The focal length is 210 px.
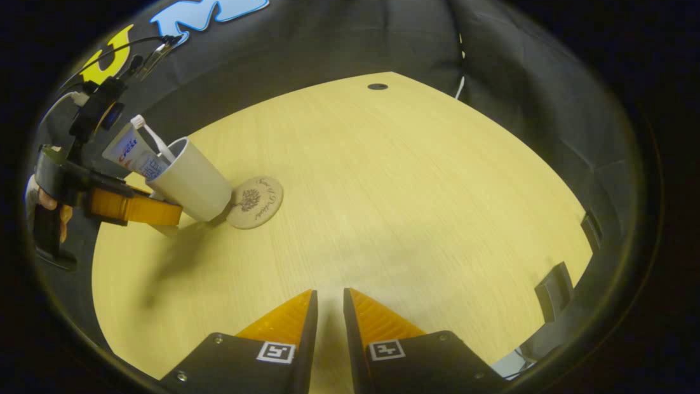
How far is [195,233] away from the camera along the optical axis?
0.237 metres

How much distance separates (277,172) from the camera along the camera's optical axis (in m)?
0.297

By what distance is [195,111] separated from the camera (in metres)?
0.454

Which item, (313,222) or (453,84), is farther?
(453,84)

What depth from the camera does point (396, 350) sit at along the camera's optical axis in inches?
2.41

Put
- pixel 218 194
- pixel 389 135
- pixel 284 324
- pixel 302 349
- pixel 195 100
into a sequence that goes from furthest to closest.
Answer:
pixel 195 100
pixel 389 135
pixel 218 194
pixel 284 324
pixel 302 349

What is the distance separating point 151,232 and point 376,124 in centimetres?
47.0

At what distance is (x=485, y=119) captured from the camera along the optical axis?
34.4 cm

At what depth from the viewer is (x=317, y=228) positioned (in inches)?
8.84

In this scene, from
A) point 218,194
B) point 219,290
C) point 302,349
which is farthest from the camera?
point 218,194

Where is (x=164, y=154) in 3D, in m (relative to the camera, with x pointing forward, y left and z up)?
(0.155, 0.195, 0.061)

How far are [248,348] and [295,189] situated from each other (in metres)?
0.232

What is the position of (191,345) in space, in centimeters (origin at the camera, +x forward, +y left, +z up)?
(12.1, 17.6, -18.7)

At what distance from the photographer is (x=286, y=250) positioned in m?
0.210

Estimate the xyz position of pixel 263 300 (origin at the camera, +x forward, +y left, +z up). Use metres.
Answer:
(0.171, 0.085, -0.116)

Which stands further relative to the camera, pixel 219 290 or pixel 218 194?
pixel 218 194

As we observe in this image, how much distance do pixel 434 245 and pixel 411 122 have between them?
25.7cm

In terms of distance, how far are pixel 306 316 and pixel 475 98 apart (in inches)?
33.70

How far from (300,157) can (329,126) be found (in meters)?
0.103

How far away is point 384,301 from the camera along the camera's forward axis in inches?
6.46

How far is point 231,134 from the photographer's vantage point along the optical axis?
0.417 meters

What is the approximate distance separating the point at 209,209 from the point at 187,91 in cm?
50.3

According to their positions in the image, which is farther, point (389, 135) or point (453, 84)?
point (453, 84)
